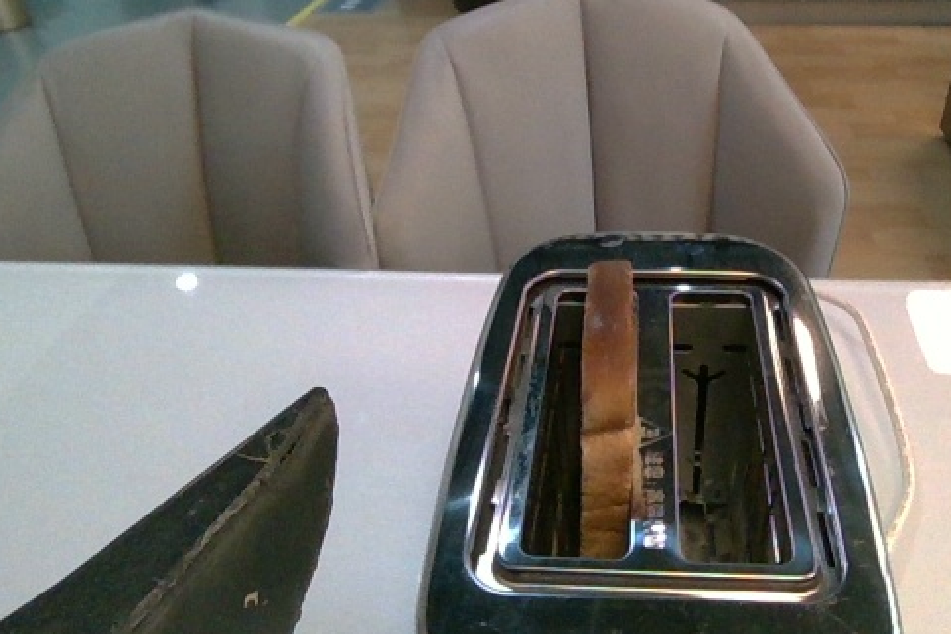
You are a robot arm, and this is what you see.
Input: The toaster at 654,455 within 5 in of the fingers' ends?
Output: no
Input: Is the bread at 610,405 positioned less than 10 in from the arm's fingertips?
Output: yes
